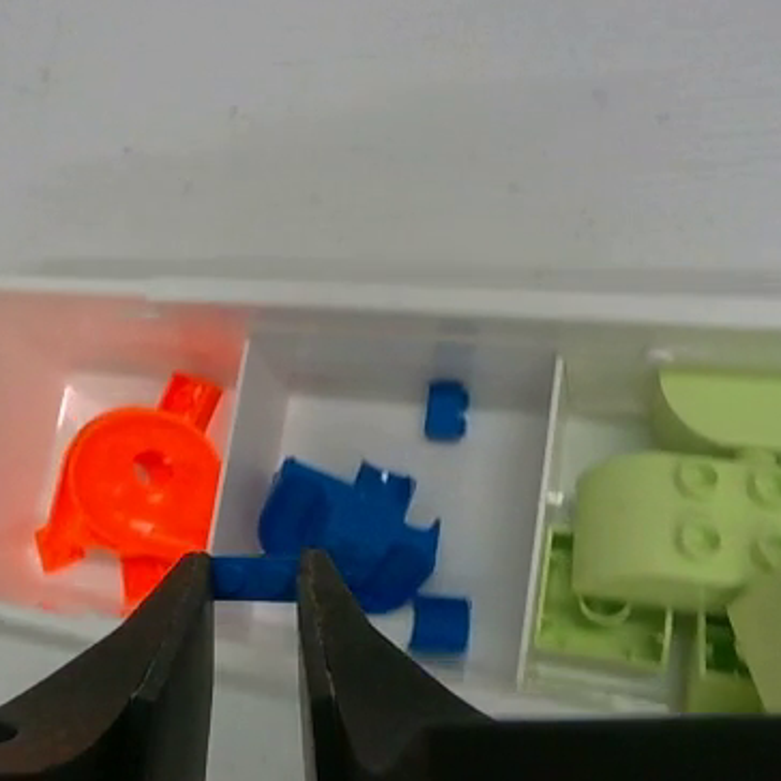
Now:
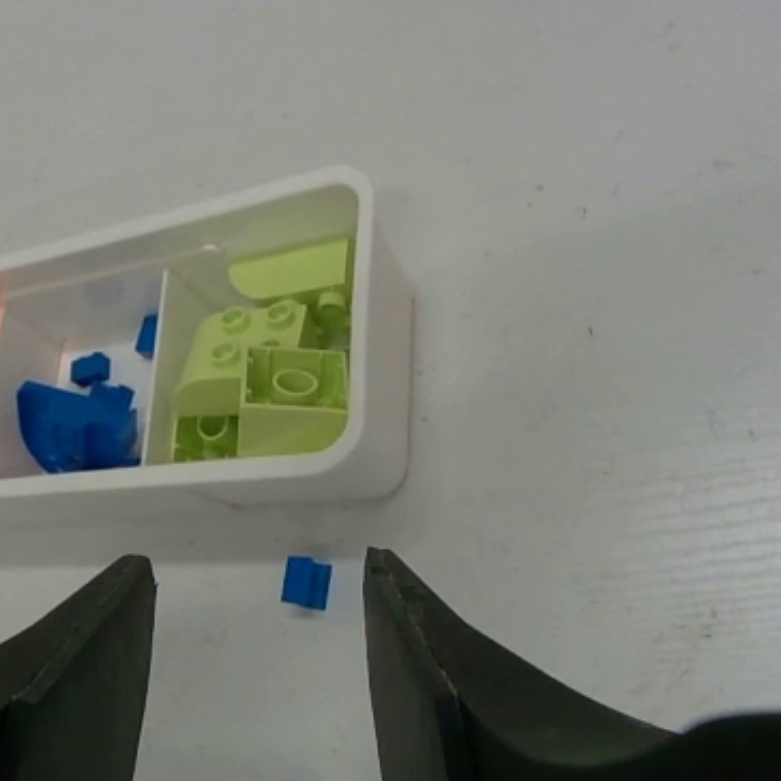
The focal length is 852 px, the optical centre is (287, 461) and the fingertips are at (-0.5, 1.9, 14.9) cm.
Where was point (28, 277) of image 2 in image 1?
[316, 316]
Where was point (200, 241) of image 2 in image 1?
[649, 343]
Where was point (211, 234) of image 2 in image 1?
[672, 340]
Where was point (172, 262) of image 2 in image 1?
[575, 352]
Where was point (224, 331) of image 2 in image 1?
[677, 491]
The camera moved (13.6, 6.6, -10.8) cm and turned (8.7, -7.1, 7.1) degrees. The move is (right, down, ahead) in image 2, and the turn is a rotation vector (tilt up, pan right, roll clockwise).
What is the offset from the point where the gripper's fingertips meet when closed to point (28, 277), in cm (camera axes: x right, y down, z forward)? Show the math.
Match in image 1: (316, 316)
Lens distortion: small
With the camera's turn undone = (316, 316) rotated by (-8.7, 7.1, -7.1) degrees = (411, 437)
Parallax in x = 411 − 28 = 383 px
Pixels from centre = 411 − 287 = 124 px
Depth = (focal length × move right − pixels from centre × move ahead) / parallax = (852 × 13.6 − 124 × (-10.8)) / 383 = (11587.2 − (-1339.2)) / 383 = 12926.4 / 383 = 33.8 cm
Right of the camera = (x − centre x) × depth / focal length = (28 − 287) × 33.8 / 852 = -10.3 cm
Down from the camera = (y − centre y) × depth / focal length = (277 − 461) × 33.8 / 852 = -7.3 cm
Offset = (right, down, depth) − fingertips = (-10.3, -7.3, 33.8) − (-0.5, 1.9, 14.9) = (-9.8, -9.2, 18.9) cm
Is that point where the fingertips would close? no
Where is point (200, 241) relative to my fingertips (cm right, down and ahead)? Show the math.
Match in image 1: (649, 343)
Lens distortion: small
With the camera's turn undone = (649, 343) rotated by (-8.7, 7.1, -7.1) degrees = (764, 417)
Parallax in x = 764 − 200 = 564 px
Pixels from centre = 764 − 287 = 477 px
Depth = (focal length × move right − pixels from centre × move ahead) / parallax = (852 × 13.6 − 477 × (-10.8)) / 564 = (11587.2 − (-5151.6)) / 564 = 16738.8 / 564 = 29.7 cm
Right of the camera = (x − centre x) × depth / focal length = (200 − 287) × 29.7 / 852 = -3.0 cm
Down from the camera = (y − centre y) × depth / focal length = (241 − 461) × 29.7 / 852 = -7.7 cm
Offset = (right, down, depth) − fingertips = (-3.0, -7.7, 29.7) − (-0.5, 1.9, 14.9) = (-2.5, -9.6, 14.8) cm
Is that point where the fingertips would close? no
